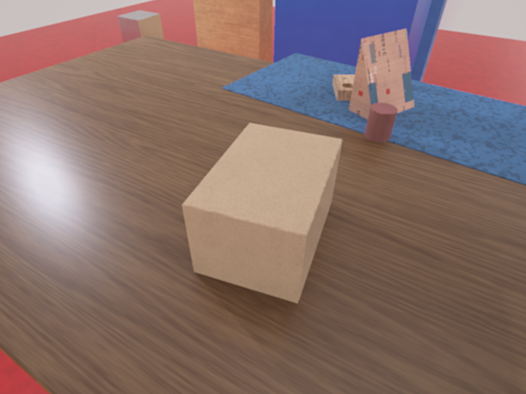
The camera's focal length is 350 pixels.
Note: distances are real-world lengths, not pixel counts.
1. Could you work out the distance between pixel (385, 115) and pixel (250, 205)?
28.1cm
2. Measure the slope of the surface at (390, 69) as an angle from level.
64°
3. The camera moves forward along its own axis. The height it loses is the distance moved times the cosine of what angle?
51°
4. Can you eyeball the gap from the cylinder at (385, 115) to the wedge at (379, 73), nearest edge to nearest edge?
2.5cm
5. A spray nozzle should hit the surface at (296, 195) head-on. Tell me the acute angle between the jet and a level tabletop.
90°
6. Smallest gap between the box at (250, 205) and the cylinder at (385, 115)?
14.8cm
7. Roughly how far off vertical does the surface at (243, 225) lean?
1°
